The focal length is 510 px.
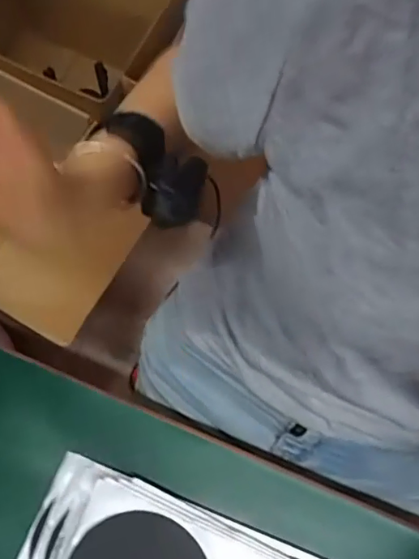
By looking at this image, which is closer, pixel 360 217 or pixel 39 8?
pixel 360 217

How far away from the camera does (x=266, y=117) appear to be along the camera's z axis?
25.1 centimetres

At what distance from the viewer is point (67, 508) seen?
1.141 feet

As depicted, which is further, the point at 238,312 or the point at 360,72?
the point at 238,312

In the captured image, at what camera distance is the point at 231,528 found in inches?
13.27

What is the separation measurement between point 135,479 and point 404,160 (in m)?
0.256

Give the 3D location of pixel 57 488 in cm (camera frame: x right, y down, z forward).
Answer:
(-11.0, 15.2, 35.8)

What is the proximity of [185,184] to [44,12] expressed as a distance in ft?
3.032

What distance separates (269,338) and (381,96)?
9.31 inches

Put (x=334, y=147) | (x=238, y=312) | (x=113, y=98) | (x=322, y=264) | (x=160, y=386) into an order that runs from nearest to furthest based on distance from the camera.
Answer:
(x=334, y=147) < (x=322, y=264) < (x=238, y=312) < (x=160, y=386) < (x=113, y=98)

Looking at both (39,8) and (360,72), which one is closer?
(360,72)

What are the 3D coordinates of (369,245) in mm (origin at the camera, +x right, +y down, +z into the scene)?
(76, -16, 260)

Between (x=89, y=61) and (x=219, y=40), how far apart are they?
3.588 feet

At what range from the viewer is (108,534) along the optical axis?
0.321 meters

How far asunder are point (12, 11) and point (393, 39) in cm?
107.6

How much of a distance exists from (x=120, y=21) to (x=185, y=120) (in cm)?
94.8

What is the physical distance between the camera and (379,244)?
25.8cm

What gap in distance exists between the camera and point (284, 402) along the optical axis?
44.0 cm

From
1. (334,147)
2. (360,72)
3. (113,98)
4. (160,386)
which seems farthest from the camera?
(113,98)

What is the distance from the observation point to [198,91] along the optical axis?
0.278m

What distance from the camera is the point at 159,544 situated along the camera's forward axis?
12.65 inches

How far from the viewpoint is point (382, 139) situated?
0.226 metres

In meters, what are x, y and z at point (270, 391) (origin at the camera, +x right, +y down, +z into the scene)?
(0.050, 0.096, 0.445)
